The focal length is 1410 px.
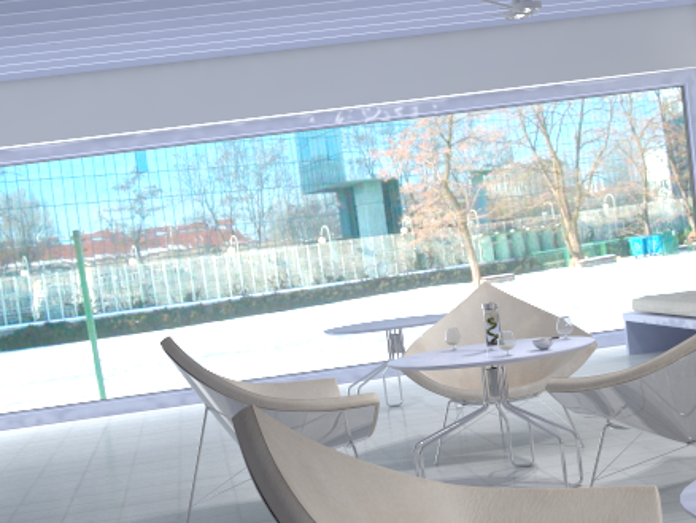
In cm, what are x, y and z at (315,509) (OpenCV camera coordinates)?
(-6, 43, 243)

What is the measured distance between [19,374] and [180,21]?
4231 millimetres

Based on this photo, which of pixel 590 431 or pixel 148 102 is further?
pixel 148 102

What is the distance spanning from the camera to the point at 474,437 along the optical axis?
6.90m

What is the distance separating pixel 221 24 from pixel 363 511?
6.86 meters

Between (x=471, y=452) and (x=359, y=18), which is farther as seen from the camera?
(x=359, y=18)

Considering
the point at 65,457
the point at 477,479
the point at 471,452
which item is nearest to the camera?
the point at 477,479

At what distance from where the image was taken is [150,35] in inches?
358

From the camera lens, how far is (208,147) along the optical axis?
471 inches

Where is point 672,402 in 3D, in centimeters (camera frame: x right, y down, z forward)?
(108, 47, 464)

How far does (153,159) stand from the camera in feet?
39.1

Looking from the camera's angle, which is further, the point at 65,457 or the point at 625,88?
the point at 625,88

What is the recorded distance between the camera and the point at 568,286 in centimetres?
1234

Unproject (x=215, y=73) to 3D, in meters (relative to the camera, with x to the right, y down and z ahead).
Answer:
(-0.95, -1.33, 10.21)

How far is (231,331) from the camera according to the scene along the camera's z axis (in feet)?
39.3

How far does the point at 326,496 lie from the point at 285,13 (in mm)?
6595

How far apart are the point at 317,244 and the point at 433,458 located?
5795 millimetres

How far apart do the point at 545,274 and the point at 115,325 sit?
3738 millimetres

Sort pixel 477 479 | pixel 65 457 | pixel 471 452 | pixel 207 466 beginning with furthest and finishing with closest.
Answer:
pixel 65 457 → pixel 207 466 → pixel 471 452 → pixel 477 479

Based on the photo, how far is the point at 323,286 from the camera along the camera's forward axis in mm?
12090

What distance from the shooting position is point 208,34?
9134 mm

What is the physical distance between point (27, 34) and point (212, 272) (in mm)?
3988

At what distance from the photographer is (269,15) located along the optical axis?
29.0 ft
